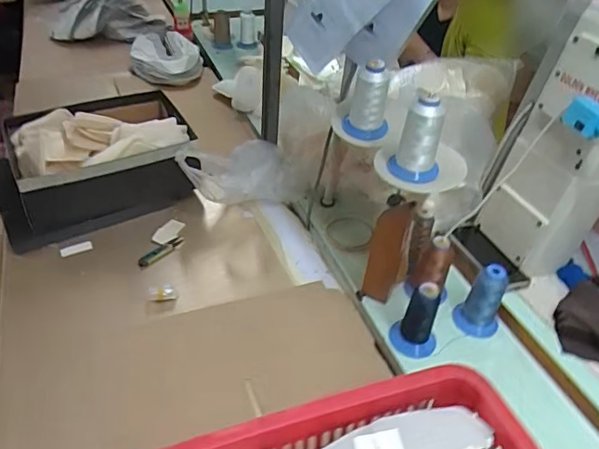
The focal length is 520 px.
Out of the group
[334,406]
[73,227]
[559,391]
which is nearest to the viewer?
[334,406]

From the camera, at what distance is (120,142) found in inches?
35.67

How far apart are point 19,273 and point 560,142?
936 millimetres

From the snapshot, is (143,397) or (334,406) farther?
(143,397)

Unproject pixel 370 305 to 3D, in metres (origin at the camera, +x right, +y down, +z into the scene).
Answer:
(0.115, 0.133, 0.852)

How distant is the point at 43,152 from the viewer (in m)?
0.940

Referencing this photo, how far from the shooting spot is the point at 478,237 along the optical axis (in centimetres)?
97.3

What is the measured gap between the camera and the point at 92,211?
3.092ft

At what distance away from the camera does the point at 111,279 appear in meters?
0.894

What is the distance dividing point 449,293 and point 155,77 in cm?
100.2

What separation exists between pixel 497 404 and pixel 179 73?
1.187m

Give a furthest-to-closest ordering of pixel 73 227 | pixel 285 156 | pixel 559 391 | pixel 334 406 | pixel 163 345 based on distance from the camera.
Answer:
pixel 285 156, pixel 73 227, pixel 163 345, pixel 559 391, pixel 334 406

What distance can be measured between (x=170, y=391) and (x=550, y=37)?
0.836m

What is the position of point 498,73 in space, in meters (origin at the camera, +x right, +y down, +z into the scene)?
(0.379, -0.288, 1.002)

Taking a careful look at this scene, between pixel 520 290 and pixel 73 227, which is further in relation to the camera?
pixel 73 227

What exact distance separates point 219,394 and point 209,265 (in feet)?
0.726

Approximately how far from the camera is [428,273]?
32.21 inches

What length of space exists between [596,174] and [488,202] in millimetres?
182

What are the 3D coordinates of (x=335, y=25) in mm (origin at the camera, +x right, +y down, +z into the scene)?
(51, -281, 736)

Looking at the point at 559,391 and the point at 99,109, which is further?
the point at 99,109

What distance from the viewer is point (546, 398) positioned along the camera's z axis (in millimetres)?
730

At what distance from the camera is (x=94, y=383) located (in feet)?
2.885

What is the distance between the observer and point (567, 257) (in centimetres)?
90.2
